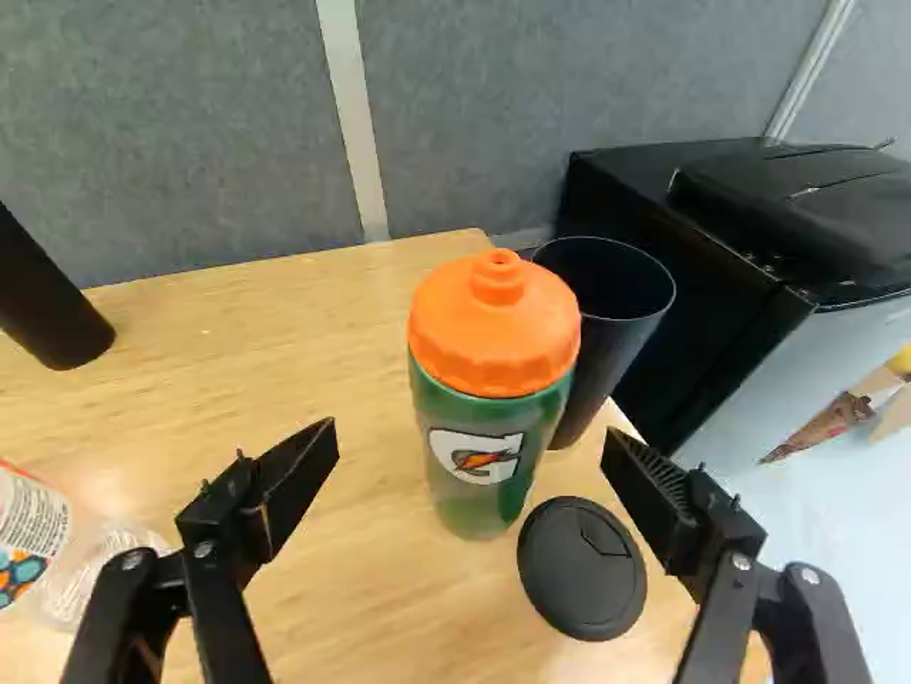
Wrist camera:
Would the claim 'the black cup sits to the left of the green bottle at x=477, y=492 from the camera's view' be accurate? -> no
If a zoomed-in crop is centered on the black cup and I want it on the green bottle at x=477, y=492 instead, which way do I slide the crop, right or left? -> left
If fog creeps into the image from the bottom edge, which of the black cup or the green bottle at x=477, y=492 is swallowed first? -> the green bottle
